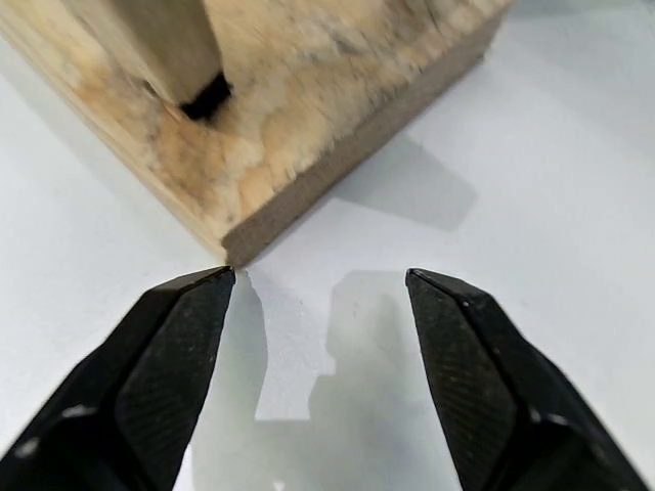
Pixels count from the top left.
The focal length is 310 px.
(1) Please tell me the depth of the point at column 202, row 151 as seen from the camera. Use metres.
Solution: Around 0.098 metres.
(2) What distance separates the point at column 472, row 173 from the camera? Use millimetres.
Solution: Around 138 millimetres.
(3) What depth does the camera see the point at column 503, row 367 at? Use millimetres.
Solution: Around 56 millimetres.
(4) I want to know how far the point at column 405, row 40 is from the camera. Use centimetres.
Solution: Around 11.8 centimetres.
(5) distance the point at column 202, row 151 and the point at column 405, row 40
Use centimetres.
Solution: Around 8.8 centimetres.
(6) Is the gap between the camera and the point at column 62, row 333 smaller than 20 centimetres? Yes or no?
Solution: Yes.
